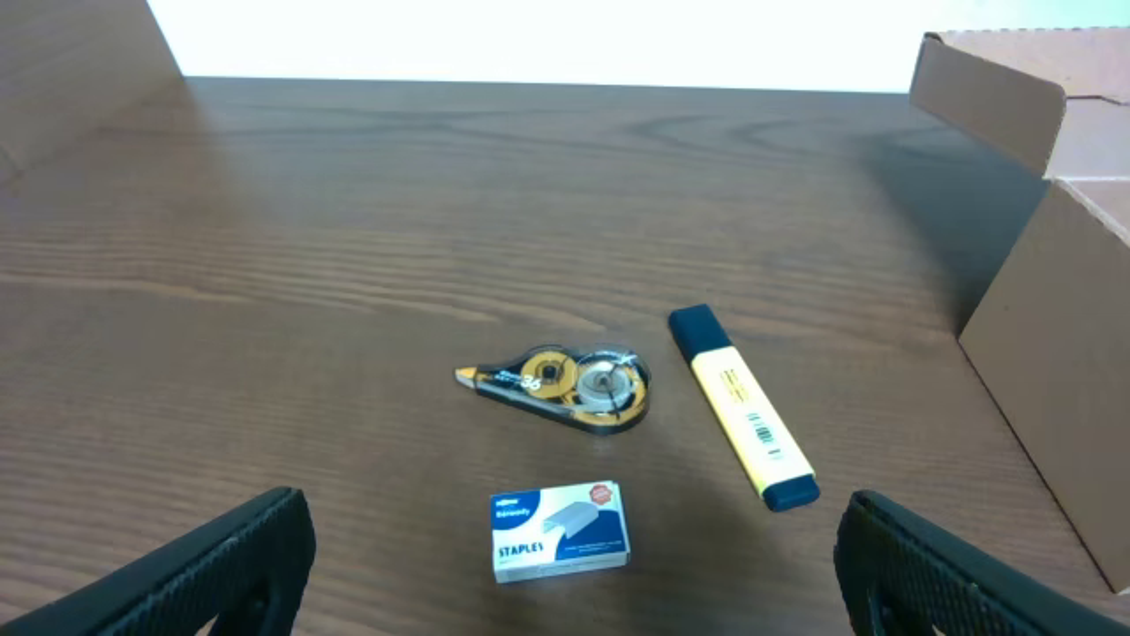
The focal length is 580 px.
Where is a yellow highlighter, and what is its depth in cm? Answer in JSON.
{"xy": [779, 469], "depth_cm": 24.0}
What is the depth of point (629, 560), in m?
0.227
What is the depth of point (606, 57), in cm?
56.0
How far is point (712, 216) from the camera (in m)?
0.403
